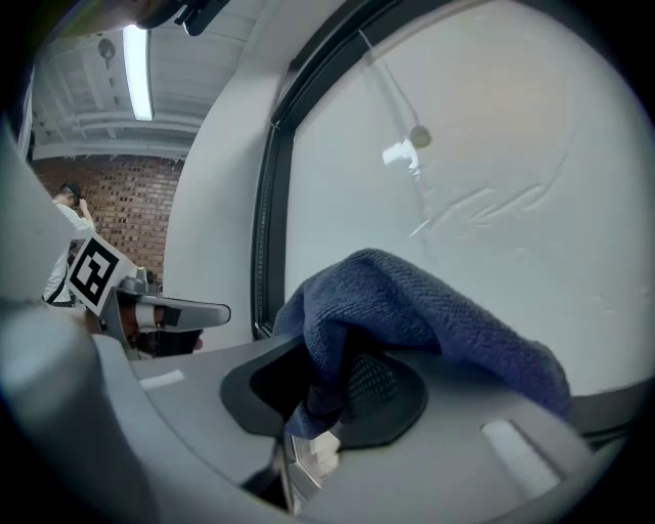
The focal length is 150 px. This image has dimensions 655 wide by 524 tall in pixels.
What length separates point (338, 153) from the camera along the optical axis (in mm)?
303

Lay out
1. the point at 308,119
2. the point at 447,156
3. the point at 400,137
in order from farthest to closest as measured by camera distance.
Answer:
the point at 308,119, the point at 400,137, the point at 447,156

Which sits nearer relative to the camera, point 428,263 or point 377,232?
point 428,263

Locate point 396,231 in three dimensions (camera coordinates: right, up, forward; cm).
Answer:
(9.2, 3.7, 19.7)

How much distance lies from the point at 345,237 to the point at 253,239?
0.335 metres

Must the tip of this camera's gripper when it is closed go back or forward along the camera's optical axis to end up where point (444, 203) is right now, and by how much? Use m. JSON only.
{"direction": "forward", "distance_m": 0.041}

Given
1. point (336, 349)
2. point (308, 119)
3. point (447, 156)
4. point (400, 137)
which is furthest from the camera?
point (308, 119)

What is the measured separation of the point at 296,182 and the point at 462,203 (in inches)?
17.65

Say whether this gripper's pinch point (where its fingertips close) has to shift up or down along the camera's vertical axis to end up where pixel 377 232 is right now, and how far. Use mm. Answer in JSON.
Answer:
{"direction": "up", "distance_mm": 93}

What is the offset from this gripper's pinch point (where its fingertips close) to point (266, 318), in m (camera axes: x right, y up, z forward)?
(-0.175, -0.123, 0.322)

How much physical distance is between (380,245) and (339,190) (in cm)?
15.0

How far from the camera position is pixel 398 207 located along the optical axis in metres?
0.195

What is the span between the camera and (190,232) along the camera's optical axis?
38.6cm

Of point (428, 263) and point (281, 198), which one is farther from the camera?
point (281, 198)

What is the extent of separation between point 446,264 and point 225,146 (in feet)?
2.373

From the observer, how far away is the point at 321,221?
0.335 metres

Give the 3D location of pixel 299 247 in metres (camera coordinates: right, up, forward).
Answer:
(-0.076, 0.033, 0.408)

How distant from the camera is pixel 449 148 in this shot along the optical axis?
0.444 feet

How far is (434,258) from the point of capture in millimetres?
157

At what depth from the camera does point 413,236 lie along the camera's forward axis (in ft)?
0.583

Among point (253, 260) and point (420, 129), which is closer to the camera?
point (420, 129)

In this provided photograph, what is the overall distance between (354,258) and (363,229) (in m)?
0.170

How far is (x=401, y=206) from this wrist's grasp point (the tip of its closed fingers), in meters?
0.184

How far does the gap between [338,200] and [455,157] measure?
0.208 meters

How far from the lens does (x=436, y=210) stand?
0.155m

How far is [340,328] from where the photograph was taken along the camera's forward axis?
0.078 meters

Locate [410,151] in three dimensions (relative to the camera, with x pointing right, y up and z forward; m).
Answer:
(0.116, 0.151, 0.177)
